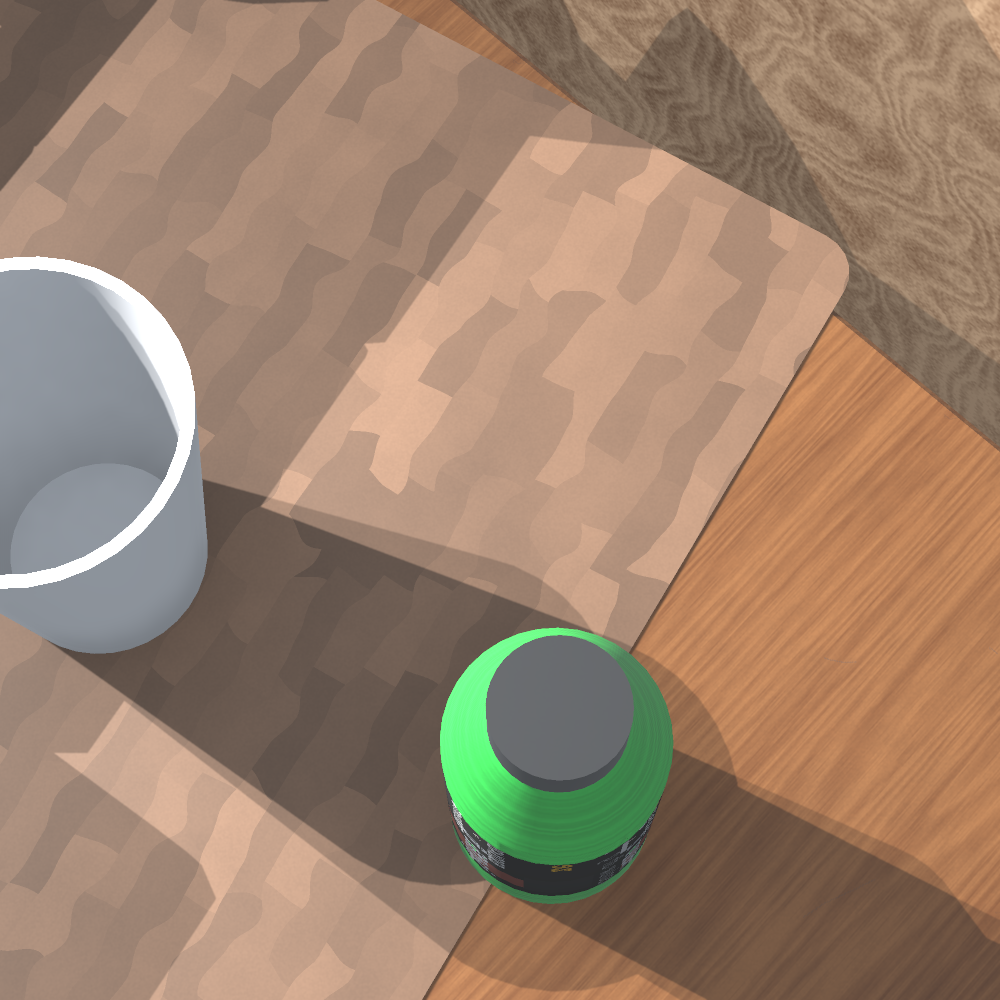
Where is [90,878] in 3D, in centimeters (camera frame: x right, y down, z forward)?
(-10.2, 9.4, 50.8)

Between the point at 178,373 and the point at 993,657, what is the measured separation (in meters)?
0.223

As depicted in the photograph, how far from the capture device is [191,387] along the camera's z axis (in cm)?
44.3

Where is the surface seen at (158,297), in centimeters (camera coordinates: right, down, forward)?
(-9.3, -5.5, 55.9)

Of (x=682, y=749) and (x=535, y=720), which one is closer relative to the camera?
(x=535, y=720)

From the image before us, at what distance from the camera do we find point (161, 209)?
22.33 inches

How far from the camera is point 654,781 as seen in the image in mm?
437

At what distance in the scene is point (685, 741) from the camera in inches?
20.43

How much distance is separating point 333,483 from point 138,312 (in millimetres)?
104

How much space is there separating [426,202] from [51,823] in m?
0.195

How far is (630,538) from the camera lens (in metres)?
0.535

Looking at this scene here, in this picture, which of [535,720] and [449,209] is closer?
[535,720]

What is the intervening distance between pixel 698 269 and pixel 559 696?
18.4 centimetres

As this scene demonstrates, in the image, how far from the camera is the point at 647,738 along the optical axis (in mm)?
433

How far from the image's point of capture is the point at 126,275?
0.561 metres

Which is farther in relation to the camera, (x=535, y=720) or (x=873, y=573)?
(x=873, y=573)

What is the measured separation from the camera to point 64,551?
0.531 meters
